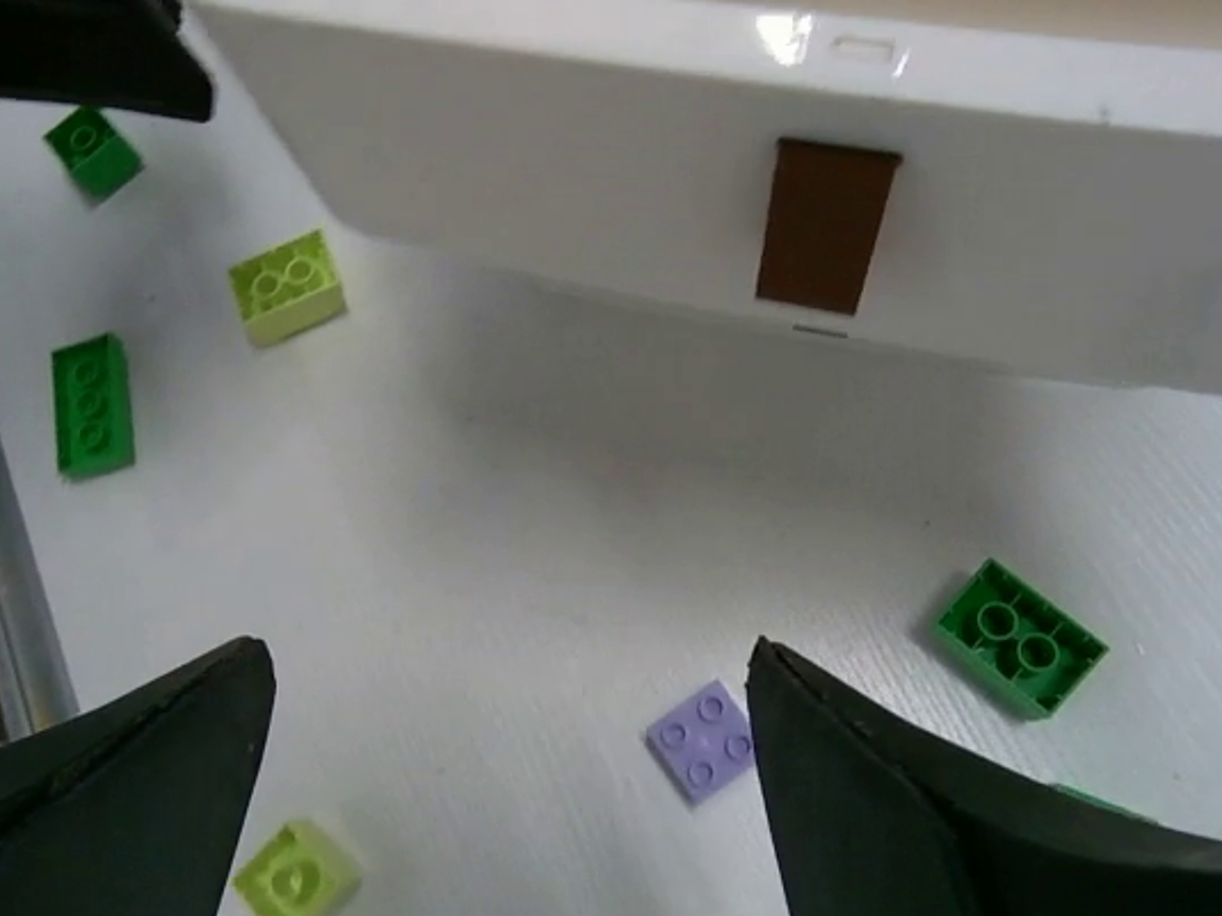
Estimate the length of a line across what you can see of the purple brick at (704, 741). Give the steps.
Actual span ≈ 3.1 cm
Edges: (678, 706), (732, 779)
Span in the image = √((732 - 678)² + (779 - 706)²) = 91 px
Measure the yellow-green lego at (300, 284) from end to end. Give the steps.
Actual span ≈ 4.5 cm
Edges: (239, 310), (334, 270)
Span in the image = √((334 - 239)² + (310 - 270)²) = 103 px
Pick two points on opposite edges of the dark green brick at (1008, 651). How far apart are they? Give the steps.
Actual span ≈ 3.5 cm
Edges: (983, 683), (1049, 601)
Span in the image = √((1049 - 983)² + (683 - 601)²) = 105 px
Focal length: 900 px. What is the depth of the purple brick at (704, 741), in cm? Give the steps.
Distance from the camera = focal length × actual span / span in the image = 900 × 3.1 / 91 = 30.7 cm
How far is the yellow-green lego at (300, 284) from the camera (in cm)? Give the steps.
Distance from the camera = focal length × actual span / span in the image = 900 × 4.5 / 103 = 39.3 cm
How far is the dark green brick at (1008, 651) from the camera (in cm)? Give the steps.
Distance from the camera = focal length × actual span / span in the image = 900 × 3.5 / 105 = 30.0 cm
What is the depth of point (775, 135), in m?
0.153
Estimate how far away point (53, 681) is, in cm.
38.7
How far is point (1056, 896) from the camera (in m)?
0.062
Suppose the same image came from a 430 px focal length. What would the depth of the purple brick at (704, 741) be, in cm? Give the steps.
Distance from the camera = focal length × actual span / span in the image = 430 × 3.1 / 91 = 14.6 cm
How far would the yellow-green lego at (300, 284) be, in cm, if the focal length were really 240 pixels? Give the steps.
Distance from the camera = focal length × actual span / span in the image = 240 × 4.5 / 103 = 10.5 cm
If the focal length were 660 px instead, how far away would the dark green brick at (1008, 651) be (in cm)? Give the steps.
Distance from the camera = focal length × actual span / span in the image = 660 × 3.5 / 105 = 22.0 cm
